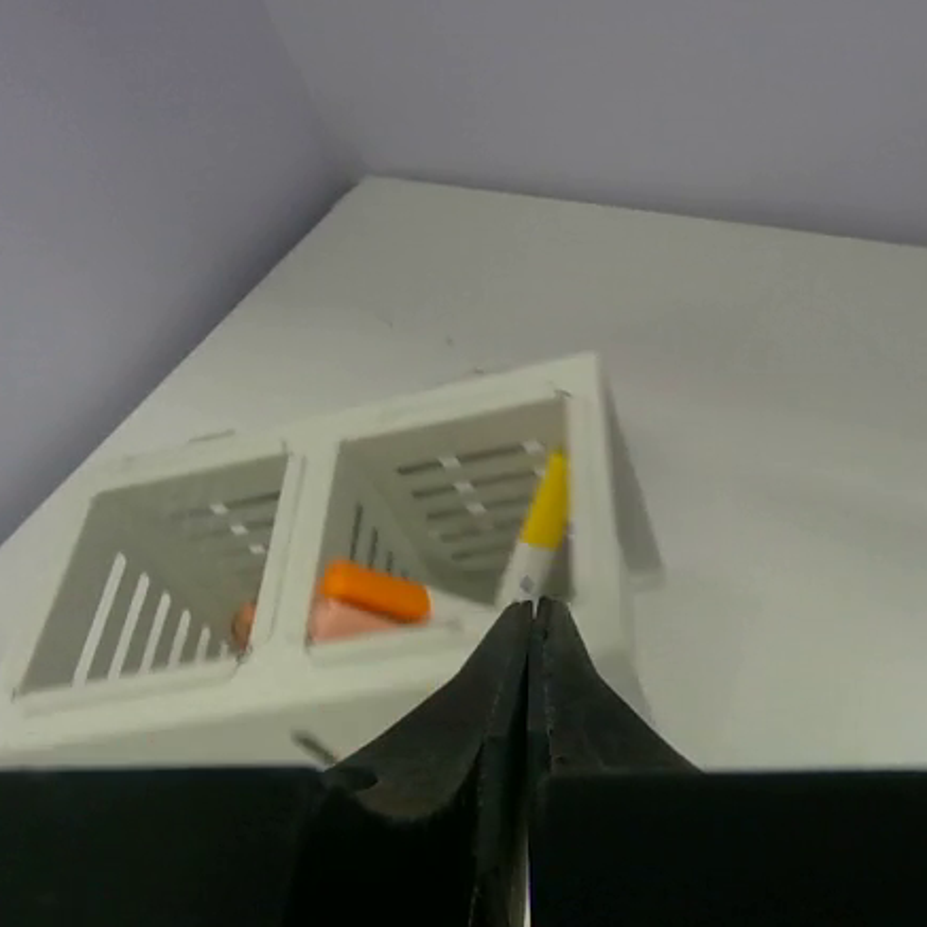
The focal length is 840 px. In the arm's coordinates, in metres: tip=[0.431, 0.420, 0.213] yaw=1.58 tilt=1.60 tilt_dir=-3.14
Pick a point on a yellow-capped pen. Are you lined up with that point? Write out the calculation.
Yellow-capped pen: pixel (546, 525)
Spot straight below the gripper: (688, 912)
Error right in the picture: about -0.021 m
Error up in the picture: about 0.092 m
Picture right, in the arm's axes = (cos(yaw), sin(yaw)) = (cos(1.58), sin(1.58)) = (-0.009, 1.000)
Picture up, in the arm's axes = (-sin(yaw), cos(yaw)) = (-1.000, -0.009)
Move = error right * picture right + error up * picture up = -0.021 * (-0.009, 1.000) + 0.092 * (-1.000, -0.009) = (-0.092, -0.022) m
Target = tip + move = (0.431, 0.420) + (-0.092, -0.022) = (0.339, 0.398) m
Length of the move = sqrt((-0.092)^2 + (-0.022)^2) = 0.095 m
Lined up (within 0.02 m)? 0.095 >= 0.02, so no
